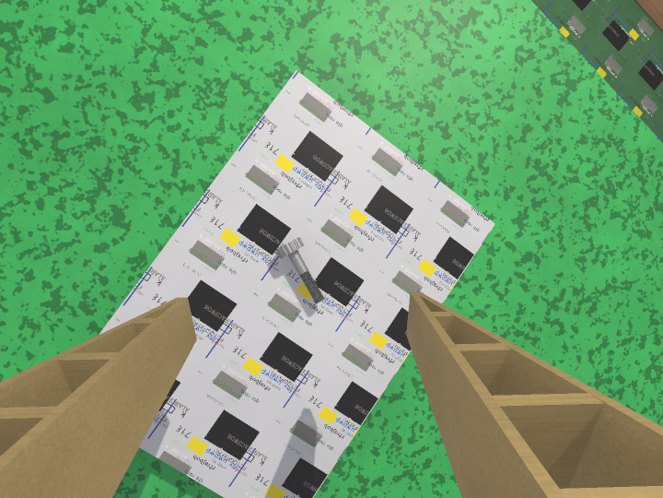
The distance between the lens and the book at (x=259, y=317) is 16.1 cm.
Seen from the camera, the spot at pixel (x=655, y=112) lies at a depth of 96.3 cm.
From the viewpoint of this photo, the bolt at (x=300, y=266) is 15.3 cm away.
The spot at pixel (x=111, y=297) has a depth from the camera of 17.3 cm.
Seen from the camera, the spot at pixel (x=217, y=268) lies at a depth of 15.8 cm.
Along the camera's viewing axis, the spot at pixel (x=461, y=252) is 17.3 cm out.
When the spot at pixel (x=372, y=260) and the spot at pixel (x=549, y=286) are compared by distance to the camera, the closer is the spot at pixel (x=372, y=260).
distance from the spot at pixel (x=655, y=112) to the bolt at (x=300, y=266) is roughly 142.1 cm
